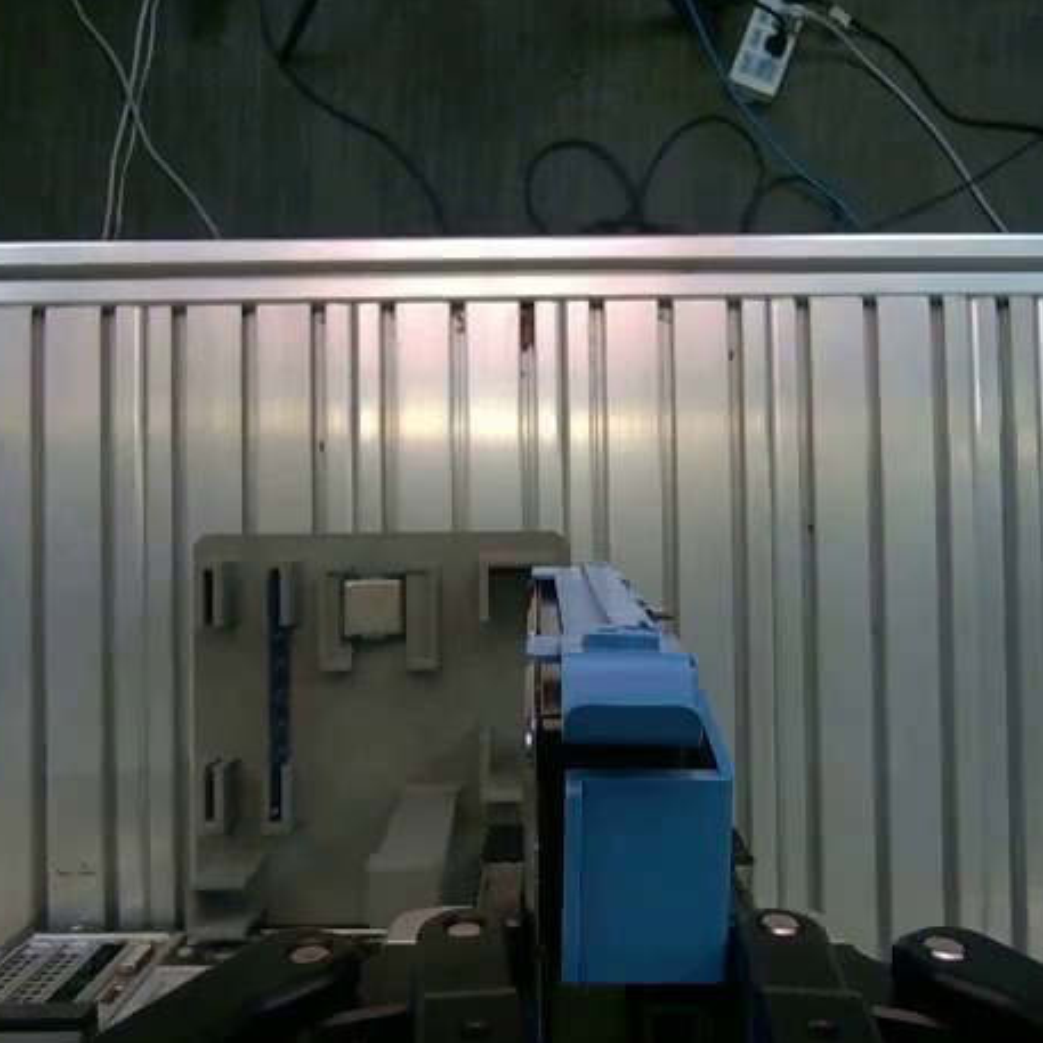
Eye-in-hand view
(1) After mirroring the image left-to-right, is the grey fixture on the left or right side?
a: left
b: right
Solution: b: right
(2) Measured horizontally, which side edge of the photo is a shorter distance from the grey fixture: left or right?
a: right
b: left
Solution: b: left
